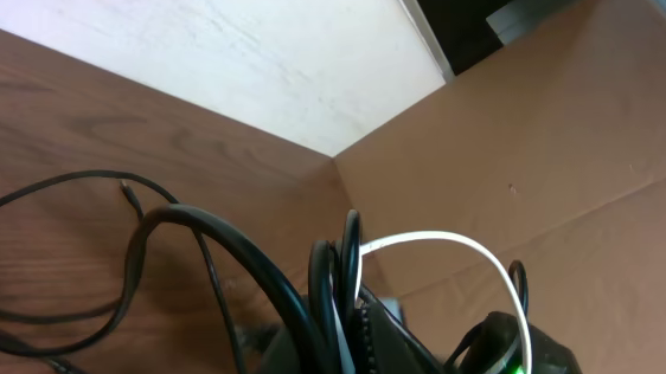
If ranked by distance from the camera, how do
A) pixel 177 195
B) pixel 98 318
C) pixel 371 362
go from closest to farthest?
1. pixel 371 362
2. pixel 98 318
3. pixel 177 195

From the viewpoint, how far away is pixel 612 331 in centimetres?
73.0

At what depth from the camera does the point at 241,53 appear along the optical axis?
57.8 cm

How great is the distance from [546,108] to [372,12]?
0.464 metres

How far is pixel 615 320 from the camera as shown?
2.393ft

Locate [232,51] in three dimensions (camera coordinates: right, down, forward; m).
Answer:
(-0.147, -0.199, 0.567)

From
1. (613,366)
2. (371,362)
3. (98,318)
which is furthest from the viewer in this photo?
(613,366)

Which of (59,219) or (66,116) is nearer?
(59,219)

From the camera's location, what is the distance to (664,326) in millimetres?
697

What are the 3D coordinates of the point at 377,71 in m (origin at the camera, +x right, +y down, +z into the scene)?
(0.089, -0.231, 0.770)

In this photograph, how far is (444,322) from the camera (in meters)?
0.875

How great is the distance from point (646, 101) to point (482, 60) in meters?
0.333

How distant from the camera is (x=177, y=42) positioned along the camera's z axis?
0.512m

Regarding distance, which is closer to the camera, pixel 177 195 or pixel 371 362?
pixel 371 362

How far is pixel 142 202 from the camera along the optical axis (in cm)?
44.9

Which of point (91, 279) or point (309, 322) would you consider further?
point (91, 279)

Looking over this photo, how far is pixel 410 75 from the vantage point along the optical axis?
2.746ft

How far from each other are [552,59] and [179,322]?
34.33 inches

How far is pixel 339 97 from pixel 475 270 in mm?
487

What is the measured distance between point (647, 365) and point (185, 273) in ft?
2.735

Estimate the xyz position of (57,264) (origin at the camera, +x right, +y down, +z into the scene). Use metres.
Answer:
(-0.241, 0.068, 0.337)

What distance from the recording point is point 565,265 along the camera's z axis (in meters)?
0.778

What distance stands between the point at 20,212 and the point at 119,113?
0.631 feet
